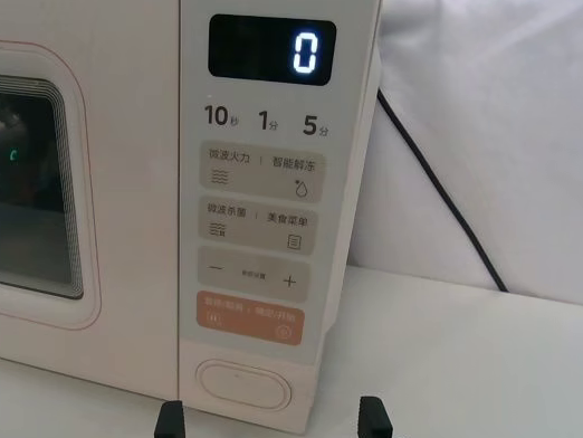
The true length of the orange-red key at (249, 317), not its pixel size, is 2.3 in.
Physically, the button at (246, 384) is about 2.2 in in length.
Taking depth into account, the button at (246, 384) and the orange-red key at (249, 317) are 1.8 in apart.
